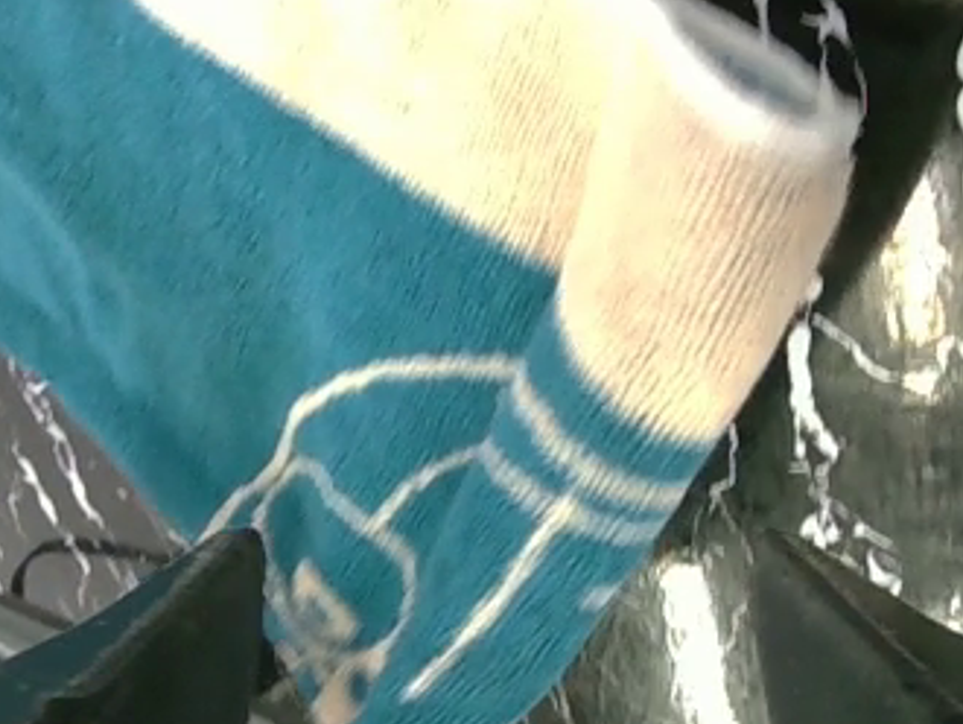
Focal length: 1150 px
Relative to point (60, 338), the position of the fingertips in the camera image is lower.
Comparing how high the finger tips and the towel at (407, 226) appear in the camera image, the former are lower.
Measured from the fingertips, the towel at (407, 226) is 8.1 cm away.
